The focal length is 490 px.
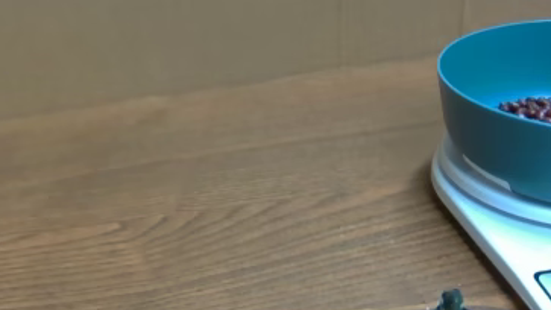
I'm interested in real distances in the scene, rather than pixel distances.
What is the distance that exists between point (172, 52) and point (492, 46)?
1.131 feet

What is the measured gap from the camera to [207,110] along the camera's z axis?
55.7 cm

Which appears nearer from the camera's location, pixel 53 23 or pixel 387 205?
pixel 387 205

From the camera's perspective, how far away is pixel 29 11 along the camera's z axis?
0.532 metres

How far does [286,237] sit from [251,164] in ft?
0.345

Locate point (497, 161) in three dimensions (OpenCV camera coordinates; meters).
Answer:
(0.128, 0.004, 0.312)

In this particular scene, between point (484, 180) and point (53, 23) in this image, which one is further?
point (53, 23)

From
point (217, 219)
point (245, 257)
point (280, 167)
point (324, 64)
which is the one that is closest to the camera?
point (245, 257)

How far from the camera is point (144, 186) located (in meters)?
0.434

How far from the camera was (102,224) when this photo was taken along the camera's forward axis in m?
0.392

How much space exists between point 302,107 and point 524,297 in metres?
0.302

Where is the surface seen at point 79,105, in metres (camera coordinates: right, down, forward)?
(-0.249, -0.063, 0.598)

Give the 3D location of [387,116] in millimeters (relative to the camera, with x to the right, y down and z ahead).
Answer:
(109, -39, 513)

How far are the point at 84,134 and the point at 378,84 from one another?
1.103 feet

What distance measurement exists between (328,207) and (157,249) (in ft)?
0.445

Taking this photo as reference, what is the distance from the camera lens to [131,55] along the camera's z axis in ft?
1.899

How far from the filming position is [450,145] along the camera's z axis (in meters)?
0.381

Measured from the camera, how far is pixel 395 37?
626mm

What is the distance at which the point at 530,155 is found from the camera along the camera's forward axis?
29.3cm

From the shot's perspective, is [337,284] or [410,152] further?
[410,152]

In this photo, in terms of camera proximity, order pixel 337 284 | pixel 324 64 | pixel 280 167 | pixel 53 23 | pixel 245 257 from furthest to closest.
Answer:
pixel 324 64 > pixel 53 23 > pixel 280 167 > pixel 245 257 > pixel 337 284

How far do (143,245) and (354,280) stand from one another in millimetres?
155

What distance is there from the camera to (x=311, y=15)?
594 millimetres
